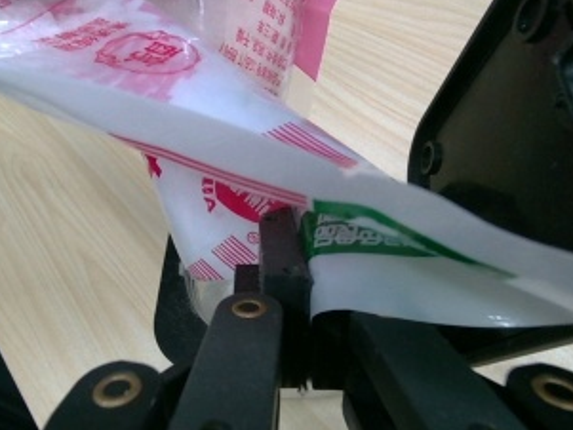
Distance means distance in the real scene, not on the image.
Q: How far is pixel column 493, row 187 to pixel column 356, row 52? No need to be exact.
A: 23 cm
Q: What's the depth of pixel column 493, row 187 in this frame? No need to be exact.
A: 9 cm
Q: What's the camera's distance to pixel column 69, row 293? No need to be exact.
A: 24 cm
